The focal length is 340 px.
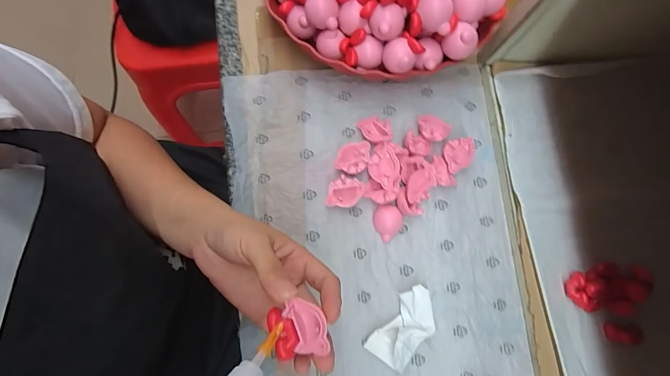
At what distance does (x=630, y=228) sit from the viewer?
12.16 inches

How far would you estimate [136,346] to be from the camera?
0.853ft

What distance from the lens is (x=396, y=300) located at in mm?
300

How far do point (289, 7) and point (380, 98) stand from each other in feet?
0.385

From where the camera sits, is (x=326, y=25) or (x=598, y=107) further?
(x=598, y=107)

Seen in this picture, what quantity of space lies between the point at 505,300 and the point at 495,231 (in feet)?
0.207

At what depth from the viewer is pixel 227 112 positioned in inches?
12.97

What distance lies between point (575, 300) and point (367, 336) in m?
0.187

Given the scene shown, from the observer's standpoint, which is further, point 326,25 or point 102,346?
point 326,25

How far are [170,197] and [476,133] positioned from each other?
0.290 meters

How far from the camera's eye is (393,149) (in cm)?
30.8

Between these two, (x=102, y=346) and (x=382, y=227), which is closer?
(x=102, y=346)

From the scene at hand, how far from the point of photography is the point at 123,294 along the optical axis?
10.00 inches

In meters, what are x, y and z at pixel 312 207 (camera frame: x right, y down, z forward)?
(-0.021, 0.018, 0.312)

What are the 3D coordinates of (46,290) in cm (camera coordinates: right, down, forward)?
(-17.6, 6.3, 21.0)

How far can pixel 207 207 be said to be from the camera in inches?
10.76

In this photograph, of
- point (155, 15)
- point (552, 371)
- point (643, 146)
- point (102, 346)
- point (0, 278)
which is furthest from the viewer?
point (155, 15)

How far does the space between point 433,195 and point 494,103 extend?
0.376 ft

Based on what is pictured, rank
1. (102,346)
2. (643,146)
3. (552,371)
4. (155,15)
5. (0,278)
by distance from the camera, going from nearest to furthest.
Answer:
1. (0,278)
2. (102,346)
3. (552,371)
4. (643,146)
5. (155,15)

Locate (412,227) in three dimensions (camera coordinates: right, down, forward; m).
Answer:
(0.073, 0.037, 0.315)

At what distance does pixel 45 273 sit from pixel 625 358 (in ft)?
1.498

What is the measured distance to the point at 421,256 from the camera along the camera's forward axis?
309 mm

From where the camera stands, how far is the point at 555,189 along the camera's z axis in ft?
1.029
